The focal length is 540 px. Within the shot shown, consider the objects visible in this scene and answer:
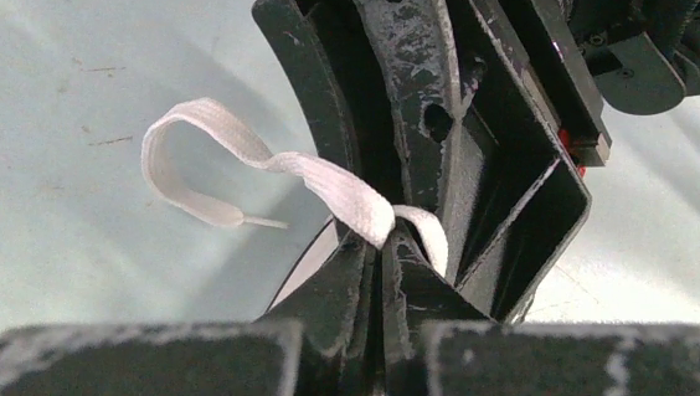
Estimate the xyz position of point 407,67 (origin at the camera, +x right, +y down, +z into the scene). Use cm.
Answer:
(1.4, -3.1, 12.3)

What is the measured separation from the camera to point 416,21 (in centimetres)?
11.6

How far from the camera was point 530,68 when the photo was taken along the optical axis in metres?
0.134

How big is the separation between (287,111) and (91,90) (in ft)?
0.254

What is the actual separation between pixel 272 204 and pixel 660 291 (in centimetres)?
26.2

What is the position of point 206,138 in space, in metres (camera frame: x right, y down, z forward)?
(-0.058, -0.025, 0.219)

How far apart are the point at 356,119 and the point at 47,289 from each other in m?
0.122

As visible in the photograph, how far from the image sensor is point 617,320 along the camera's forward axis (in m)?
0.310

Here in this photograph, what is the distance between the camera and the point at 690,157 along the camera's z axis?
1.251 ft

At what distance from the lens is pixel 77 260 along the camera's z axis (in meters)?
0.192

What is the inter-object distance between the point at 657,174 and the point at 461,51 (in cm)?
29.8

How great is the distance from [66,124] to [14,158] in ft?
0.066

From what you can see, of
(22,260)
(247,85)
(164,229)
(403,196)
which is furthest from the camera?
(247,85)

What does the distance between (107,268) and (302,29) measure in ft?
0.377

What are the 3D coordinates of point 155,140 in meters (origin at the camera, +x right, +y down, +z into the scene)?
(-0.073, -0.022, 0.205)

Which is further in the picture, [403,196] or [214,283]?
[214,283]

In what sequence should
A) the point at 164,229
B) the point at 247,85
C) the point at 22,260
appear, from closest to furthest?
1. the point at 22,260
2. the point at 164,229
3. the point at 247,85

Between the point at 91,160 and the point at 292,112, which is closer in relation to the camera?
the point at 91,160

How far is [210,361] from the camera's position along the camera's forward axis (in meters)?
0.034

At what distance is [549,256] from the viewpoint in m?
0.153

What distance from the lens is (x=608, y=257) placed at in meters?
0.317

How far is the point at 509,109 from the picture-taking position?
13.6 cm

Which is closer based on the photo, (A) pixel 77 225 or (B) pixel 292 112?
(A) pixel 77 225
